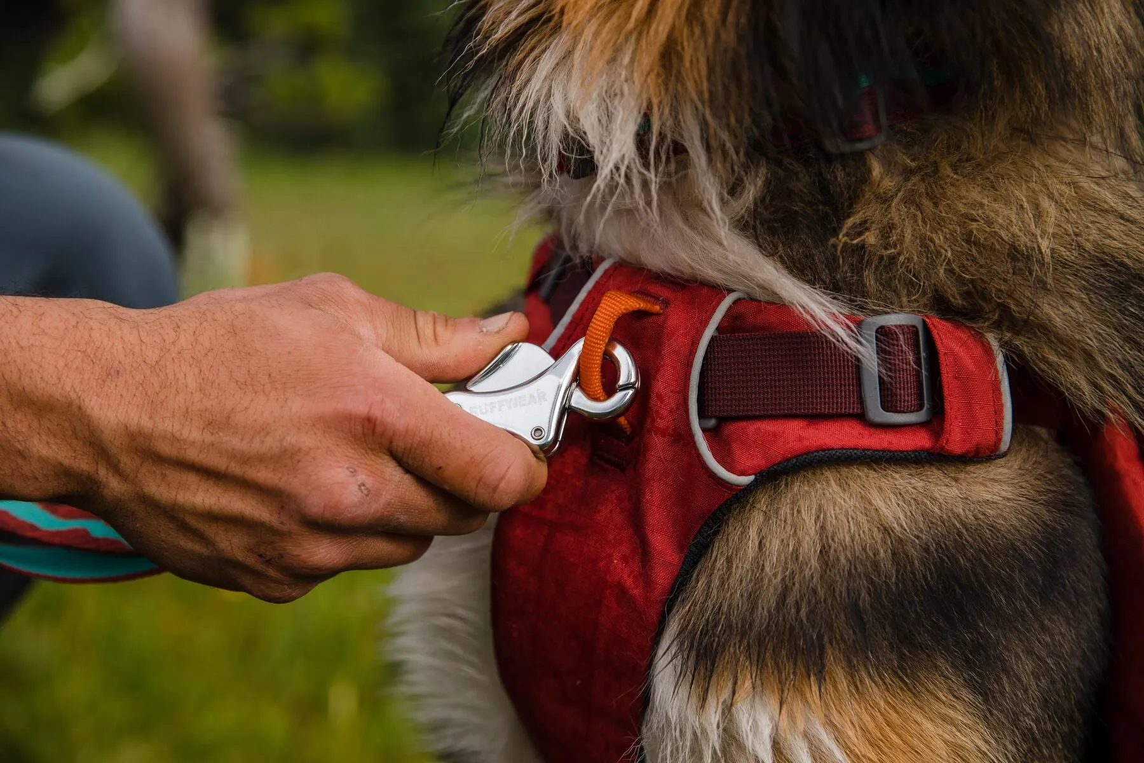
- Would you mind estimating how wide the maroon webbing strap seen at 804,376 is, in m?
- about 0.025 metres
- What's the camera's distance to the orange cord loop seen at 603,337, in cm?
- about 43.4 centimetres
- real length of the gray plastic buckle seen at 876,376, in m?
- about 0.034 metres
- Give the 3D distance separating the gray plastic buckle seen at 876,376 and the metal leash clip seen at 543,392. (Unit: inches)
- about 4.0 inches
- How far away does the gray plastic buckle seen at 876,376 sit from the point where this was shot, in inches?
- about 16.5 inches
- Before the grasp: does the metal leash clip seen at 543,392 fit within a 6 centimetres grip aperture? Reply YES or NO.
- YES
